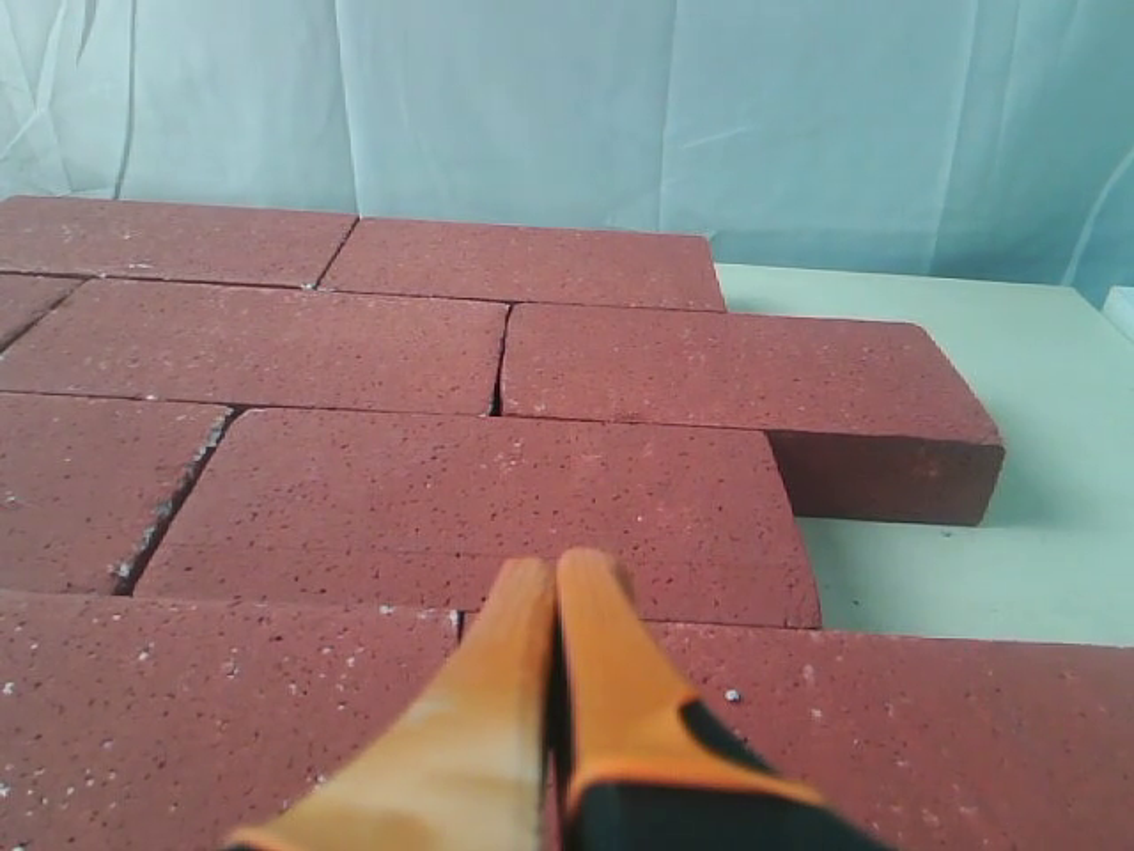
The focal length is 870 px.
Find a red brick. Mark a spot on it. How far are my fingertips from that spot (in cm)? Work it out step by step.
Where the fingertips would meet: pixel (560, 620), depth ≈ 12.0 cm
Red brick: pixel (392, 256), depth ≈ 53.7 cm
Forward = object depth - fingertip depth = 53.7 - 12.0 = 41.7 cm
Right of the fingertips ≈ -10.5 cm
Down from the fingertips ≈ -11.3 cm
Distance = sqrt(forward^2 + right^2 + down^2) = sqrt(41.7^2 + (-10.5)^2 + (-11.3)^2) = 44.5 cm
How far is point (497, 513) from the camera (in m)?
0.342
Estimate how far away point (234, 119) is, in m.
0.695
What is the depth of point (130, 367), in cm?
41.7
